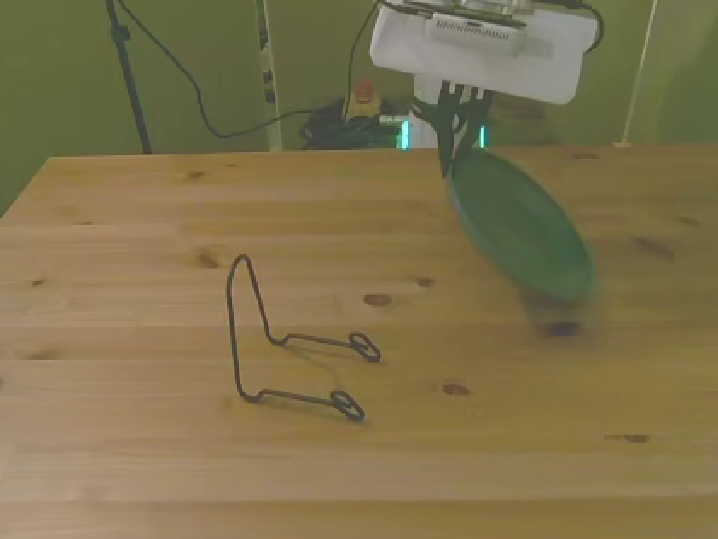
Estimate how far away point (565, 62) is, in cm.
59.8
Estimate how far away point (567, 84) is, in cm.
60.4
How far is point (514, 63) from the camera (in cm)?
61.1
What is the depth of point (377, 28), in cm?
63.1
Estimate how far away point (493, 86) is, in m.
0.62
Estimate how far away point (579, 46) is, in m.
0.59
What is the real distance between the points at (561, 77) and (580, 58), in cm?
2.2
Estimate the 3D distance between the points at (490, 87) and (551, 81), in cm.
5.6
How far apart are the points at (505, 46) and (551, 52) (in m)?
0.04
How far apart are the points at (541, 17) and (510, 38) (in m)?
0.03
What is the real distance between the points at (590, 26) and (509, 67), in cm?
7.9
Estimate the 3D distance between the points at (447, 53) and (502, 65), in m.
0.05
